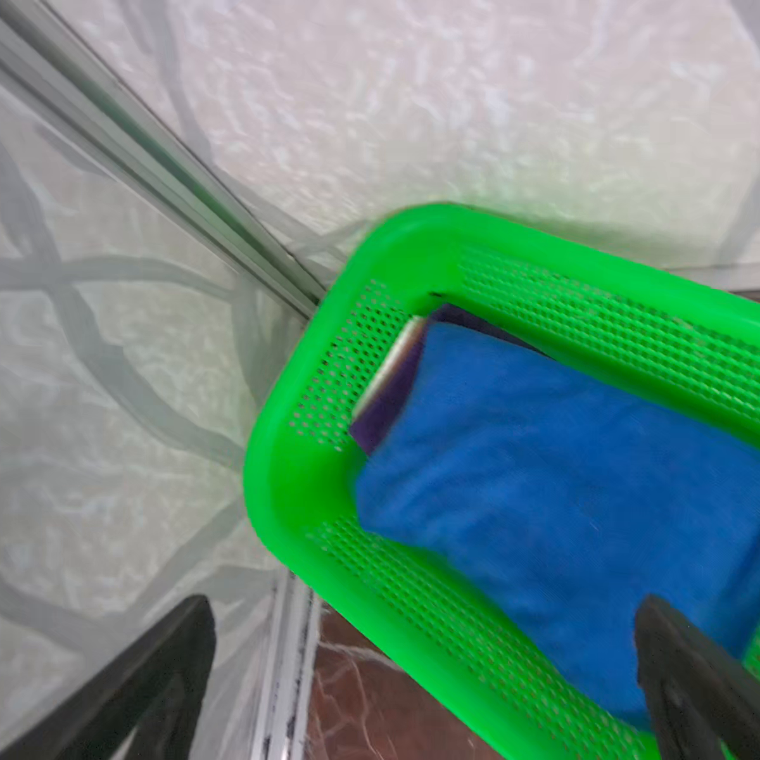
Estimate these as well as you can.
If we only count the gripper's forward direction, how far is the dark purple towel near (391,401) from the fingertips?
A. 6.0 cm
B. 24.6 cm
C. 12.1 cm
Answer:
B
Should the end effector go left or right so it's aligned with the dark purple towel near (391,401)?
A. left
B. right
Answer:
A
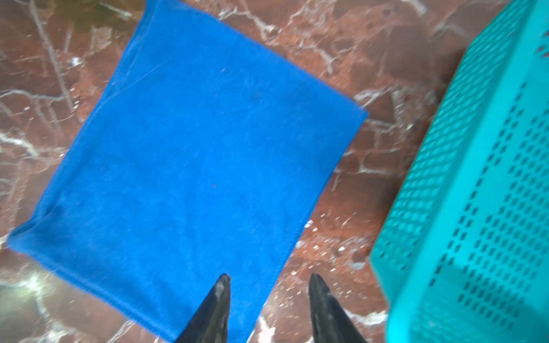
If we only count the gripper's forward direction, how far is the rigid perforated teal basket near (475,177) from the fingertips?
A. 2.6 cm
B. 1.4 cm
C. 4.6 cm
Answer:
C
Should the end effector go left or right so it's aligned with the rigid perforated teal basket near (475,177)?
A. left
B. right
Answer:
B
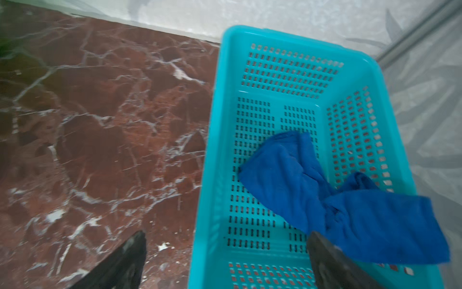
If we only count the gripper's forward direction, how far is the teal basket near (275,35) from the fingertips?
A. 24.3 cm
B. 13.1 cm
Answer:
A
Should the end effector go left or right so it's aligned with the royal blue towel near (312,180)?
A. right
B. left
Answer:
A
